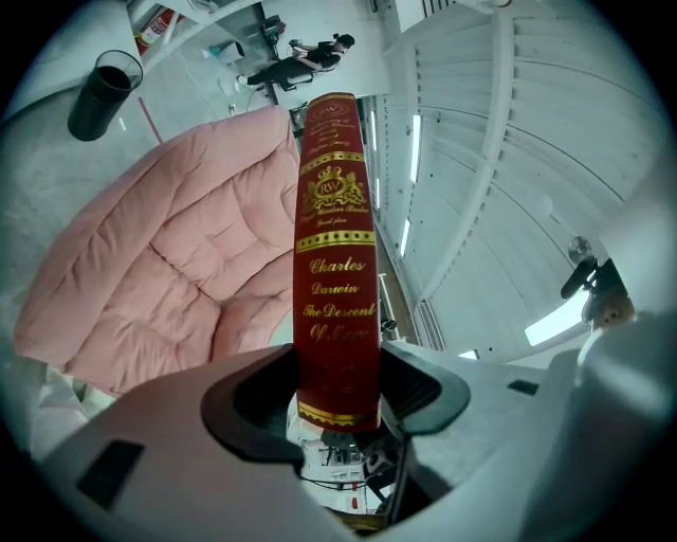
I'd like the distance from the camera to pixel (440, 268). (Unit: meters) -> 2.86
Depth of pixel (455, 247) from the viewer in meters? -> 2.33
Determine whether pixel (446, 241) is located at a distance greater than 1.8 m from the camera. True or false? -> true
the depth at pixel (412, 170) in meters? -> 3.33
How far does pixel (209, 349) lie from the point of view of this shot in meters? -> 0.43
